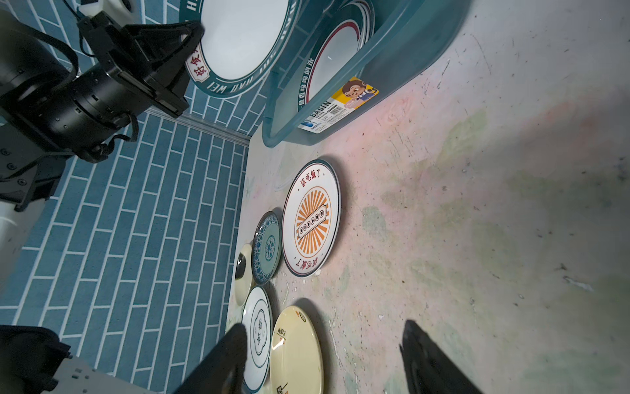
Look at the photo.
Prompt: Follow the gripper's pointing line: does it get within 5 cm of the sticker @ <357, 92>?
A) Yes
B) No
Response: B

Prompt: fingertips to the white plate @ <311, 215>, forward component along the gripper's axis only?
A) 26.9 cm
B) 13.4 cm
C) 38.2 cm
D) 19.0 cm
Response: A

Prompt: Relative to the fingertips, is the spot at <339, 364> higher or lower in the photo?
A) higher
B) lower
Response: B

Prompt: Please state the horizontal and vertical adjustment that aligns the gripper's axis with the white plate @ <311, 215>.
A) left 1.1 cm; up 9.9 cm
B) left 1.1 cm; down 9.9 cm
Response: B

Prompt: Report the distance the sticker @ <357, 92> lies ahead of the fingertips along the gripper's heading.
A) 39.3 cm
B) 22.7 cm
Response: B

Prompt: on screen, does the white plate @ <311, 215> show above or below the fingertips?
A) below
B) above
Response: B

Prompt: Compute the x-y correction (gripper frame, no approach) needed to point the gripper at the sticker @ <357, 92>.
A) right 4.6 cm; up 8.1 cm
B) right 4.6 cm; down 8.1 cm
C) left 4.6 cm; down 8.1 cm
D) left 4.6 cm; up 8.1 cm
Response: A

